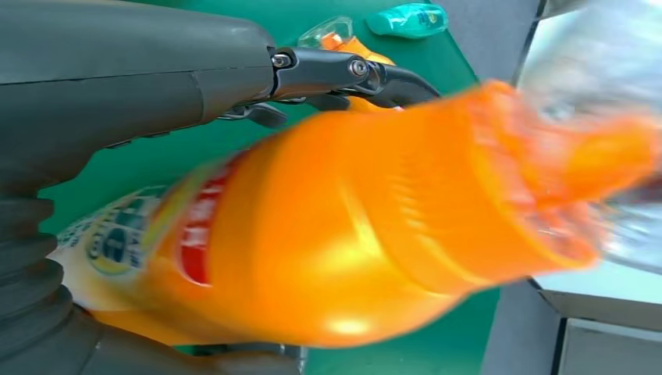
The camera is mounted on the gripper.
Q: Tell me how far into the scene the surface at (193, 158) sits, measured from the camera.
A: It's 30.4 centimeters away.
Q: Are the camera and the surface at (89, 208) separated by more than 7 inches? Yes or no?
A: Yes
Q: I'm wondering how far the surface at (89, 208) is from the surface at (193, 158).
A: Close to 8.8 centimeters.
